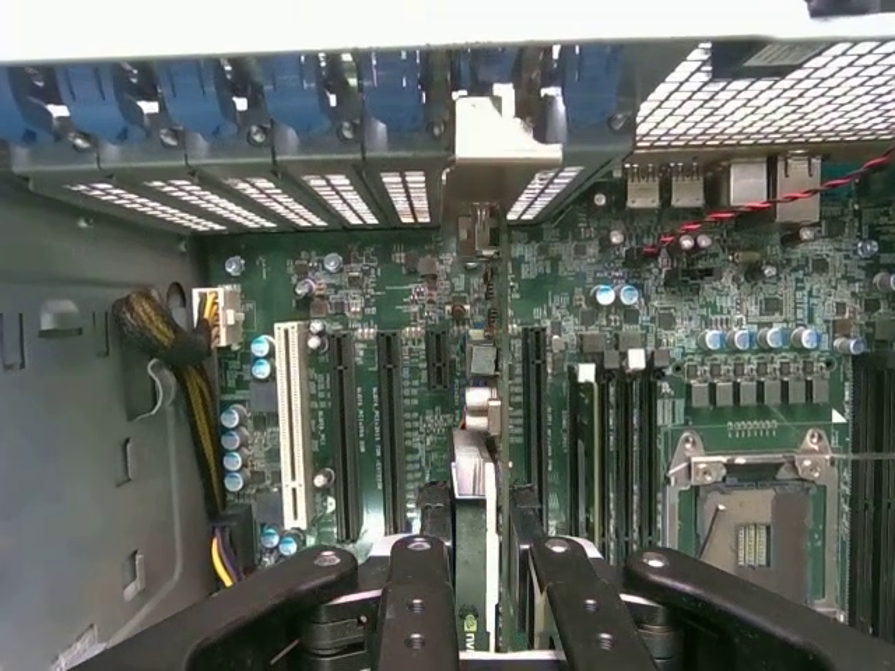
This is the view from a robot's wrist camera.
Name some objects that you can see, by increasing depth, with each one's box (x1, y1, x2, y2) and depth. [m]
1. white expansion slot: [274, 322, 313, 530]; 0.223 m
2. black expansion slot: [522, 327, 550, 526]; 0.228 m
3. blue capacitor: [592, 285, 615, 306]; 0.228 m
4. blue capacitor: [696, 330, 724, 352]; 0.229 m
5. blue capacitor: [617, 285, 639, 306]; 0.230 m
6. blue capacitor: [250, 334, 275, 358]; 0.230 m
7. black expansion slot: [425, 327, 450, 391]; 0.230 m
8. blue capacitor: [790, 327, 821, 349]; 0.230 m
9. blue capacitor: [250, 358, 273, 382]; 0.230 m
10. blue capacitor: [220, 404, 248, 429]; 0.231 m
11. black expansion slot: [376, 331, 407, 534]; 0.231 m
12. blue capacitor: [220, 428, 249, 450]; 0.232 m
13. green computer motherboard: [206, 179, 895, 621]; 0.232 m
14. blue capacitor: [222, 449, 248, 471]; 0.232 m
15. blue capacitor: [224, 470, 249, 493]; 0.232 m
16. blue capacitor: [259, 526, 281, 549]; 0.235 m
17. blue capacitor: [278, 534, 299, 556]; 0.235 m
18. black expansion slot: [614, 370, 636, 563]; 0.236 m
19. black expansion slot: [636, 362, 660, 549]; 0.237 m
20. black expansion slot: [330, 333, 362, 541]; 0.239 m

